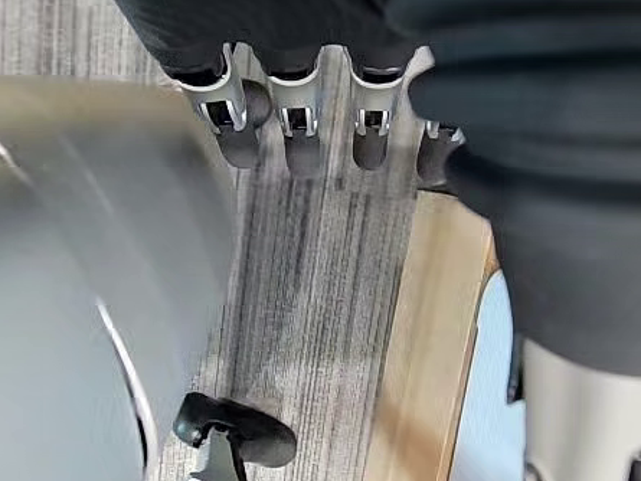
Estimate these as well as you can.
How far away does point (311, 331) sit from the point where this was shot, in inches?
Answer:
24.5in
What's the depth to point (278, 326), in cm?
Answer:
61.3cm
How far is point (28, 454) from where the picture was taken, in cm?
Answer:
8.3cm
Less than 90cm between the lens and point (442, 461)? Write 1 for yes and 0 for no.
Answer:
1
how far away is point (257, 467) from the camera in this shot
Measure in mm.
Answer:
650mm
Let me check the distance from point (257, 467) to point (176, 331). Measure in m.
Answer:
0.608m
